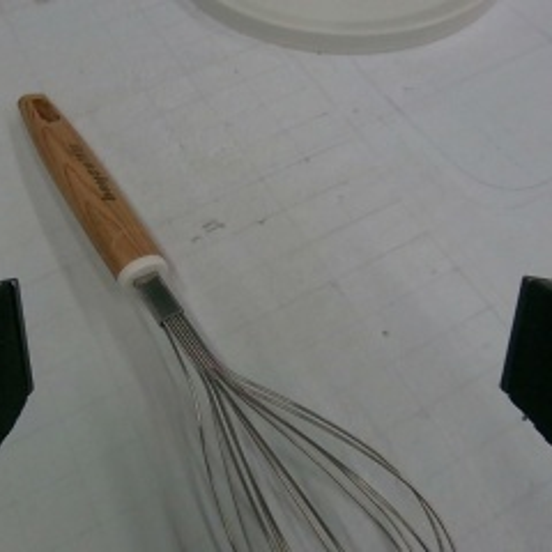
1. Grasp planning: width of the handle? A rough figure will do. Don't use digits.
Two centimetres
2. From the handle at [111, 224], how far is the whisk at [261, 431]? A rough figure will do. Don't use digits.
Nine centimetres
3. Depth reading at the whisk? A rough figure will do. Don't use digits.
Seventeen centimetres
